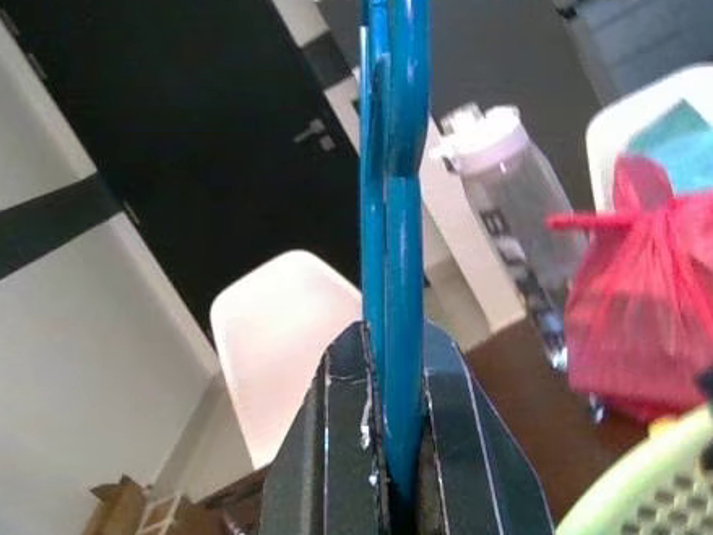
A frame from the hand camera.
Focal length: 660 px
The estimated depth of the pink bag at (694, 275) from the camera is 43.8 centimetres.
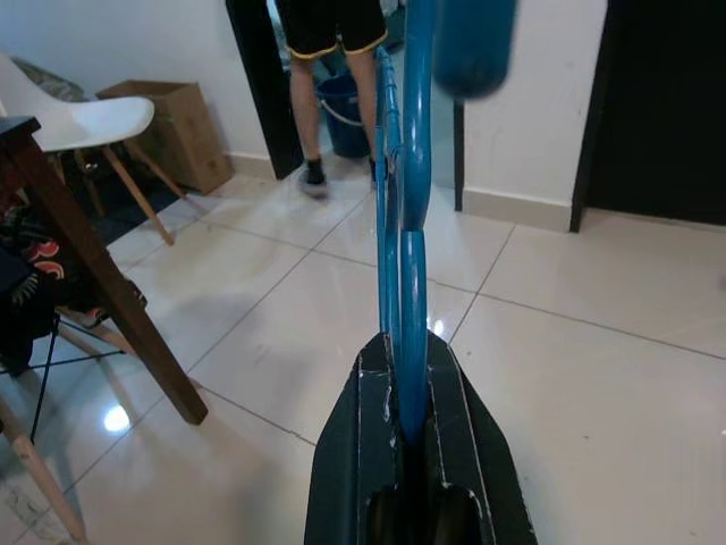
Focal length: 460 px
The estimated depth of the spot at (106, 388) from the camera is 106.3 centimetres.
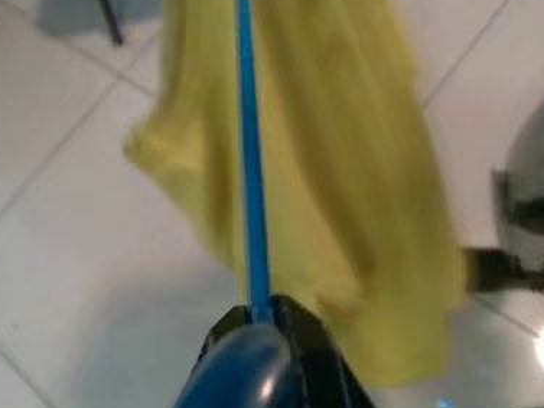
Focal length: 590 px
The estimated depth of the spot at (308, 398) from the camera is 7.6 centimetres.
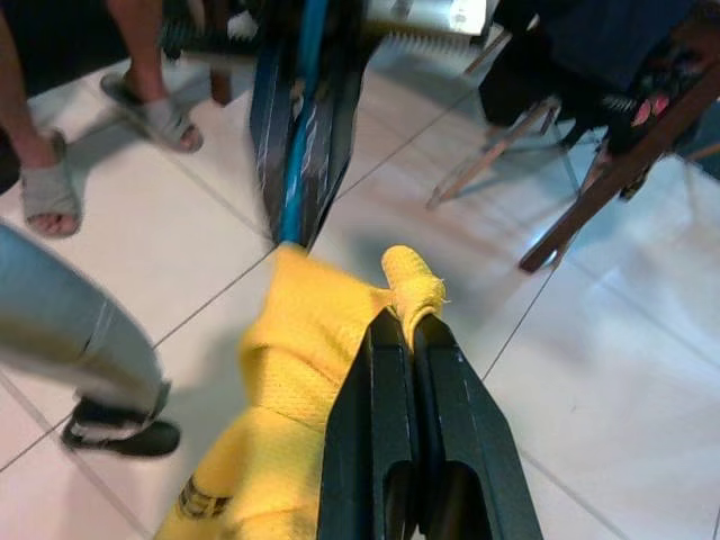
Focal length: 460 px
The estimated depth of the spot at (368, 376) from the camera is 8.0 centimetres.
